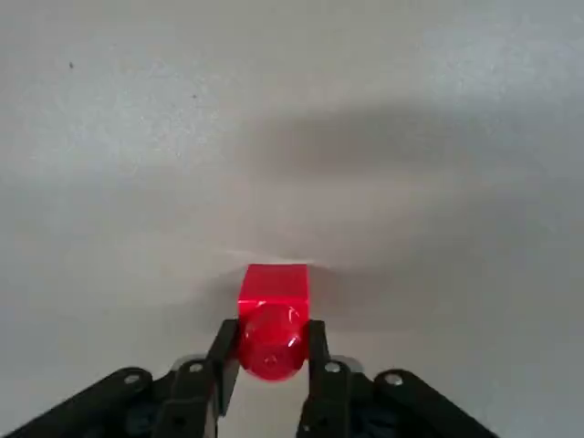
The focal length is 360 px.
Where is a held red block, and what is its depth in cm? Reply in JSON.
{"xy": [273, 293], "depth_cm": 14.8}
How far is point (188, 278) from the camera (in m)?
0.175
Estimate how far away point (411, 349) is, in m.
0.184
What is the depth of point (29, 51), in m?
0.147
